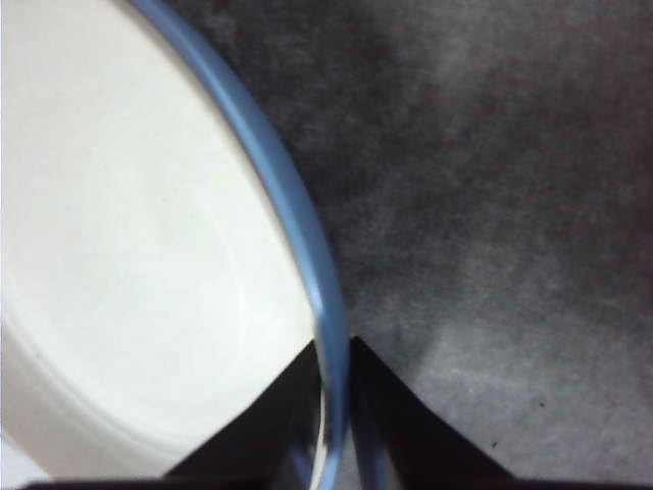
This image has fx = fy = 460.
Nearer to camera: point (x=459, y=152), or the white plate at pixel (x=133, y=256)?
point (x=459, y=152)
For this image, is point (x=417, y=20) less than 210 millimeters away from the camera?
yes
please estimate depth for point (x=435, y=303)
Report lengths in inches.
around 5.0 inches
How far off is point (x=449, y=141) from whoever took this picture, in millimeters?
around 107 millimeters
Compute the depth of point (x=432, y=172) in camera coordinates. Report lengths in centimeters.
around 11.2 centimeters
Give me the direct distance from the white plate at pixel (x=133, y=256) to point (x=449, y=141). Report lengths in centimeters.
around 11.2 centimeters
